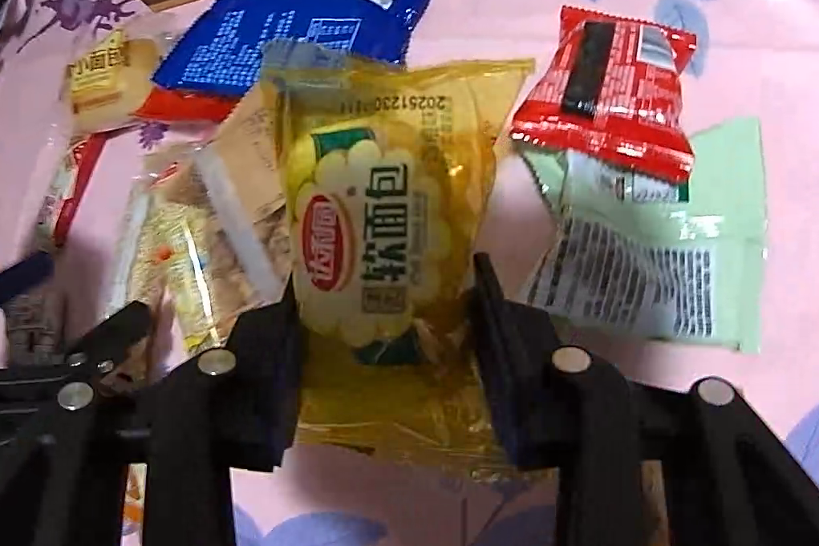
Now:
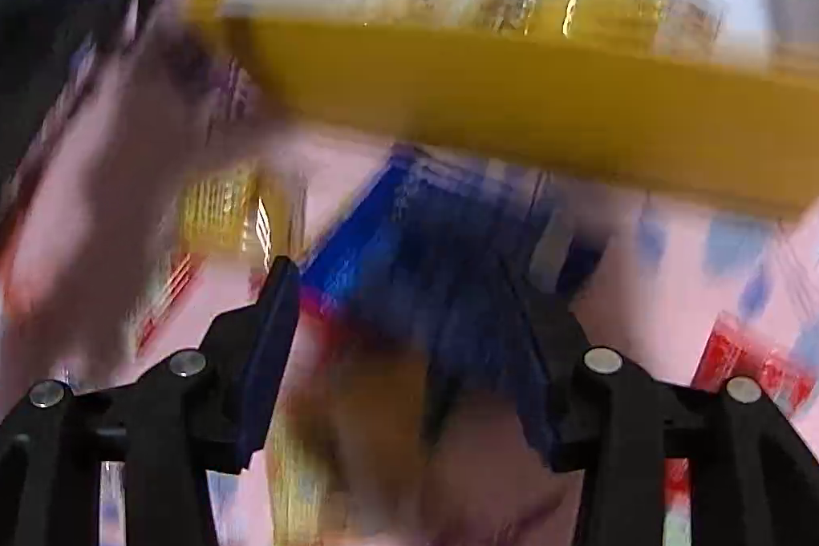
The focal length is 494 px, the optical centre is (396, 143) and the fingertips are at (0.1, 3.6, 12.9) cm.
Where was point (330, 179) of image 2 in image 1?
[183, 18]
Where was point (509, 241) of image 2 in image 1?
out of view
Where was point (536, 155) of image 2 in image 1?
out of view
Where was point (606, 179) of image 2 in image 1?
out of view
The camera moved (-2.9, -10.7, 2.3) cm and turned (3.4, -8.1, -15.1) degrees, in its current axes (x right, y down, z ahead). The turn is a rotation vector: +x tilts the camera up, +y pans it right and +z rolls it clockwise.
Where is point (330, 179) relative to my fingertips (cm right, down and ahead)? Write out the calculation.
Same point in image 1: (183, 18)
Lens distortion: too large to triangulate
Estimated depth ~ 30.1 cm
Right of the camera = (x - centre x) * depth / focal length = (330 - 396) * 30.1 / 494 = -4.0 cm
Down from the camera = (y - centre y) * depth / focal length = (179 - 143) * 30.1 / 494 = 2.2 cm
From the fingertips = (right, down, depth) - fingertips = (-4.0, 2.2, 30.1) - (0.1, 3.6, 12.9) = (-4.1, -1.4, 17.2) cm
Between the fingers? no
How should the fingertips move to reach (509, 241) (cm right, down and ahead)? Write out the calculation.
Same point in image 1: out of view, so can't triangulate
Estimated depth ~ 21.4 cm
Right of the camera ~ 5.1 cm
Down from the camera ~ 4.4 cm
From the fingertips = (right, down, depth) - fingertips = (5.1, 4.4, 21.4) - (0.1, 3.6, 12.9) = (5.0, 0.8, 8.5) cm
Between the fingers? no
